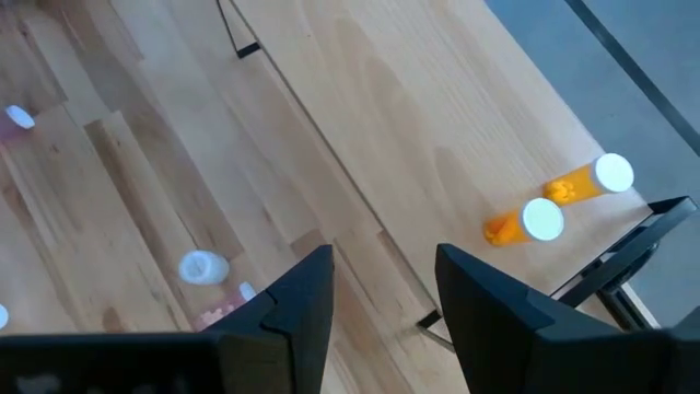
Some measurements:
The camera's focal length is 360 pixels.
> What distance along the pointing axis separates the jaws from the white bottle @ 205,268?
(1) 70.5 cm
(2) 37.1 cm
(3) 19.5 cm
(3) 19.5 cm
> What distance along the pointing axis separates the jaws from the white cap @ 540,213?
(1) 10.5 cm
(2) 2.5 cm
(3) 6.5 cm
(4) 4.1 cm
(1) 10.5 cm
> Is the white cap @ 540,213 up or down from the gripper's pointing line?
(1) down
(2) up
(1) down
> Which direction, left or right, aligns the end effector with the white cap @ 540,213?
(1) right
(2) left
(1) right
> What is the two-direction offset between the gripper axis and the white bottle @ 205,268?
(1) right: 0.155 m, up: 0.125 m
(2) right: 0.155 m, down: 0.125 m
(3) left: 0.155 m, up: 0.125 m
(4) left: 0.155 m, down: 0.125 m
(4) left: 0.155 m, down: 0.125 m
